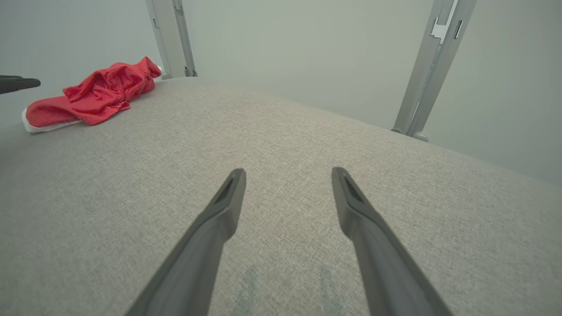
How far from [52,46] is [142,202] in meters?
0.890

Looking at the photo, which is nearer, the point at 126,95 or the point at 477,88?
the point at 126,95

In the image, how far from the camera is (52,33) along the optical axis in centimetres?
65.9

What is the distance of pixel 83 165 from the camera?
24.3 cm

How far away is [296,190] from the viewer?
20.2 cm

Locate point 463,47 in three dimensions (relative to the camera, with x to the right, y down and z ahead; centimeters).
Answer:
(38.9, -23.3, 44.3)

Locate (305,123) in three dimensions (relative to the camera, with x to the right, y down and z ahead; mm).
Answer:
(37, -49, 319)

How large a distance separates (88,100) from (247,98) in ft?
0.855

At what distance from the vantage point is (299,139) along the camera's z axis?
27.6cm

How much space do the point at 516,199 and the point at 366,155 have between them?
147 millimetres

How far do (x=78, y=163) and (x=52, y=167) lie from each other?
1.32 inches

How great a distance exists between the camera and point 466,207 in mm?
189

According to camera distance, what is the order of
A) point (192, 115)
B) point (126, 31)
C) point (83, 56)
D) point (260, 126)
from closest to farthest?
1. point (260, 126)
2. point (192, 115)
3. point (83, 56)
4. point (126, 31)

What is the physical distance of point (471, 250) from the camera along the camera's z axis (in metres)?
0.154

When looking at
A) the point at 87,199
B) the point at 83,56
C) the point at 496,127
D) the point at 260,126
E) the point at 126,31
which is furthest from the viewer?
the point at 126,31

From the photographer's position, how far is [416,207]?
18.7 centimetres

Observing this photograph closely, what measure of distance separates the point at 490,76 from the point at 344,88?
325 mm

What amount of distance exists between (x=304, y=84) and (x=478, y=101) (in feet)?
1.499

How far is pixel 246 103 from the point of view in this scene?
383mm

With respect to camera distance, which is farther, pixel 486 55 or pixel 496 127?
pixel 496 127

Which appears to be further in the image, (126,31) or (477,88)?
(126,31)

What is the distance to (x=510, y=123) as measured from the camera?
1.465 ft

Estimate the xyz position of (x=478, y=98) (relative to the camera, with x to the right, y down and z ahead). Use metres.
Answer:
(0.440, -0.131, 0.464)
